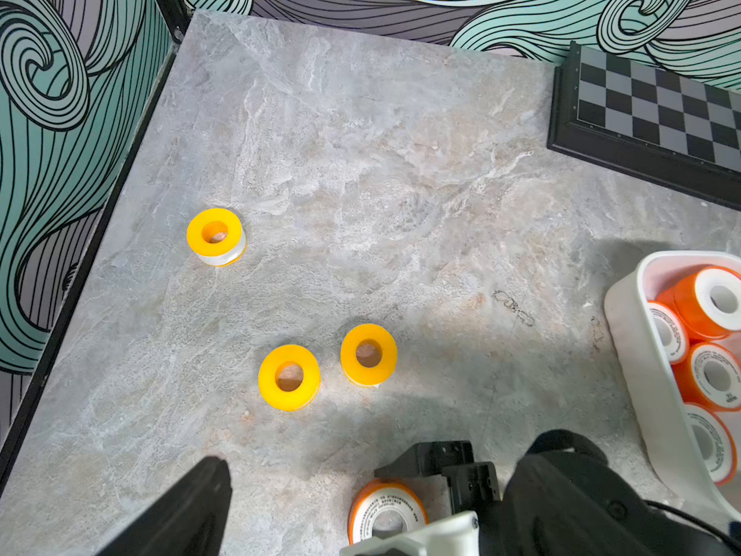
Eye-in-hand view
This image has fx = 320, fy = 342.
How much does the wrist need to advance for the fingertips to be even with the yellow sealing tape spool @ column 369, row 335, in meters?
0.214 m forward.
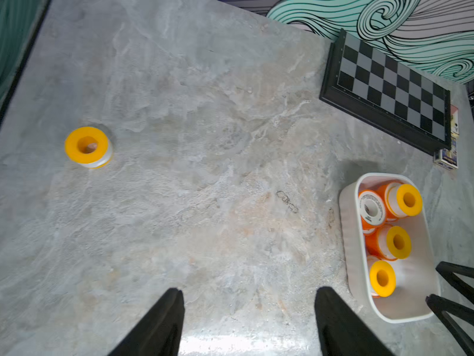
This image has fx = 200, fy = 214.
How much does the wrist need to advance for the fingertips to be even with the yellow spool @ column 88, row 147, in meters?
0.264 m forward.
